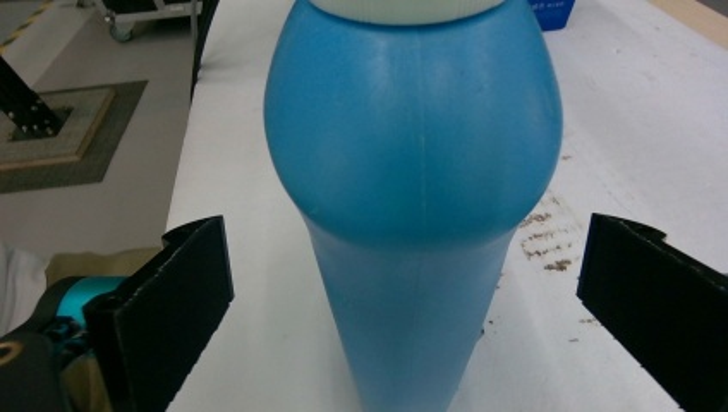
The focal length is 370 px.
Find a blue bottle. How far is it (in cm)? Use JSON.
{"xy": [412, 109], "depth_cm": 4.8}
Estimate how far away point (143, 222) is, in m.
1.116
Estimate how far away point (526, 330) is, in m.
0.194
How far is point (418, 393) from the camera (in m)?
0.112
